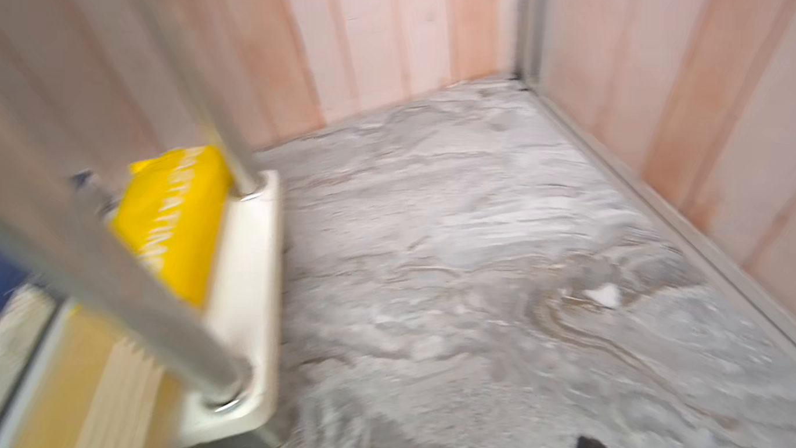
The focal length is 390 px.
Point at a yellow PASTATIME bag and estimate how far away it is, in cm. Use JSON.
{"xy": [172, 206], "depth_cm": 27.1}
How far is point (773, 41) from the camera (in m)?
0.259
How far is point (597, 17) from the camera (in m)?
0.396
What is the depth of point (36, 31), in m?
0.387
